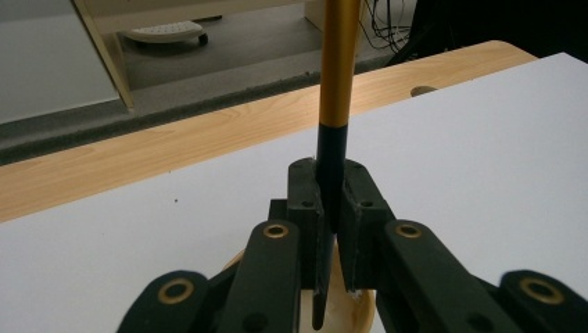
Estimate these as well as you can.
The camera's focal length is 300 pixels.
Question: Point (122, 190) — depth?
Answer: About 10.8 inches

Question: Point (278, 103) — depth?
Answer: About 15.6 inches

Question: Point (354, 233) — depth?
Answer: About 3.1 inches

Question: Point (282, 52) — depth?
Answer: About 64.5 inches

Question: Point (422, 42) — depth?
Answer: About 53.2 inches

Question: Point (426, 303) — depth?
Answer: About 2.0 inches

